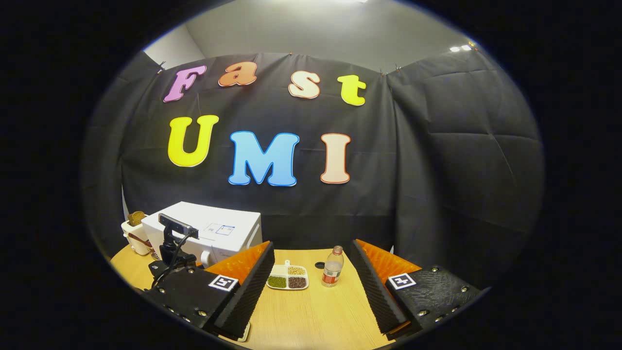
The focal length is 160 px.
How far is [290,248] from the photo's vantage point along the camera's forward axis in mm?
767

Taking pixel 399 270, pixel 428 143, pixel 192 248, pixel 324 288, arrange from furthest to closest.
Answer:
pixel 428 143, pixel 324 288, pixel 192 248, pixel 399 270

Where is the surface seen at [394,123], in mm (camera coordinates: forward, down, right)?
(797, -379, 501)

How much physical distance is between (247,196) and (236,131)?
1.204ft

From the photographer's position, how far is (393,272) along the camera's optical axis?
0.254 ft

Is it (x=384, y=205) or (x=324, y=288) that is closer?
(x=324, y=288)

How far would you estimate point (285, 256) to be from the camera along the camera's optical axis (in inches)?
24.09

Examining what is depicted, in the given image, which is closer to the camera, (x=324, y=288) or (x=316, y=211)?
(x=324, y=288)

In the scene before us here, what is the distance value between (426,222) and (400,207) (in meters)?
0.18

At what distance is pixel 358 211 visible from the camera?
0.81 m

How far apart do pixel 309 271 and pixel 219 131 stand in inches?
32.86

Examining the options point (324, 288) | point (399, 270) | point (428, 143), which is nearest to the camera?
point (399, 270)

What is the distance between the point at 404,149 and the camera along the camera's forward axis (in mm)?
727

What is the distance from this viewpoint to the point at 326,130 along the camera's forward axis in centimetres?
76.5

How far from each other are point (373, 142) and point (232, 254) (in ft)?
2.81

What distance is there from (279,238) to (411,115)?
1050 millimetres

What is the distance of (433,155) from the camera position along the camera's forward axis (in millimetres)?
571

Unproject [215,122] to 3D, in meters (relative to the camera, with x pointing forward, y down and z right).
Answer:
(0.630, -0.326, -0.496)

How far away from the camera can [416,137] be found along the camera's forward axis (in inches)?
26.27

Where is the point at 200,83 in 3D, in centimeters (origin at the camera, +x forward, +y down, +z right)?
(56.5, -63.9, -66.5)

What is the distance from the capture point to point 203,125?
24.15 inches

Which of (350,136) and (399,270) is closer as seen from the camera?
(399,270)

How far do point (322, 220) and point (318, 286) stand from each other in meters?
0.41
